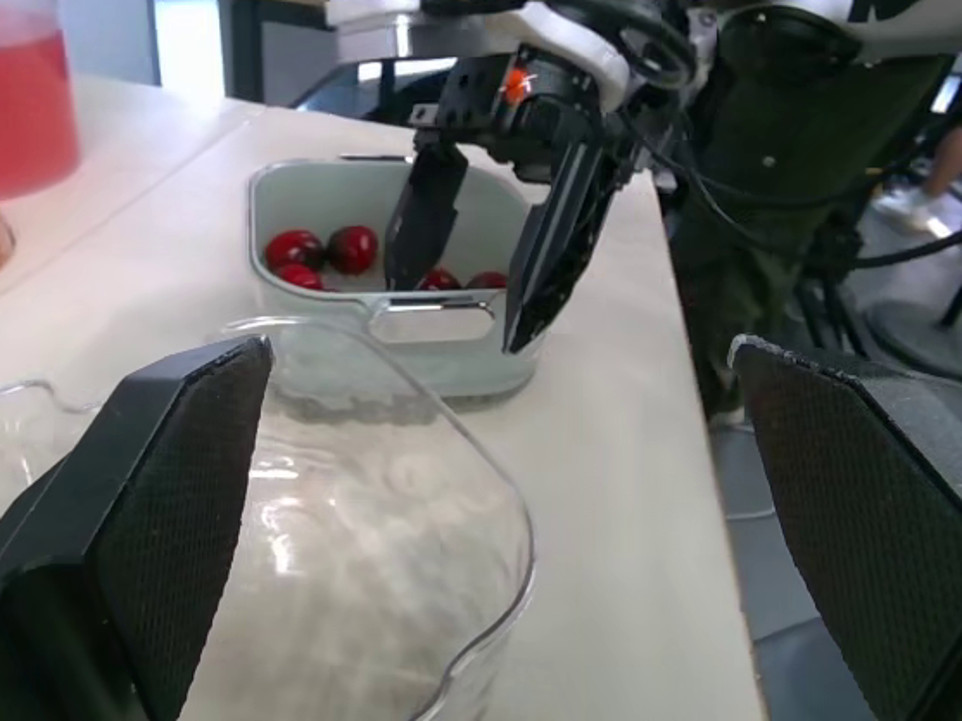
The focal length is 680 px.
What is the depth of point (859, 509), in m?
0.071
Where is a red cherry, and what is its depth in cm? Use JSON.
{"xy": [354, 246], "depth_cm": 39.1}
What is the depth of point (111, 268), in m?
0.415
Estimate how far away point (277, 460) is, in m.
0.298
